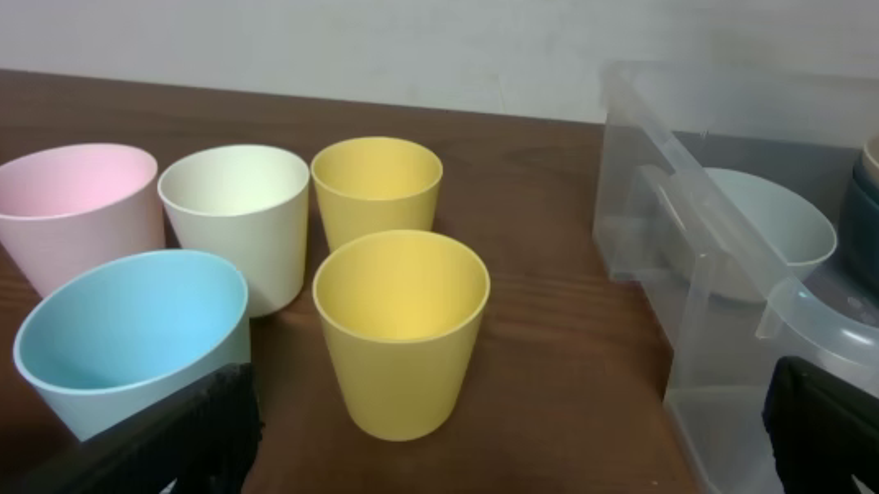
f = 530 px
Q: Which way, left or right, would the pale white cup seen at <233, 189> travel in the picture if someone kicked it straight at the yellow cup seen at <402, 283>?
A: right
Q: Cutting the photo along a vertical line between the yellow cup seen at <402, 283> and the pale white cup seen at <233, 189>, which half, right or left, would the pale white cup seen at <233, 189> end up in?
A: left
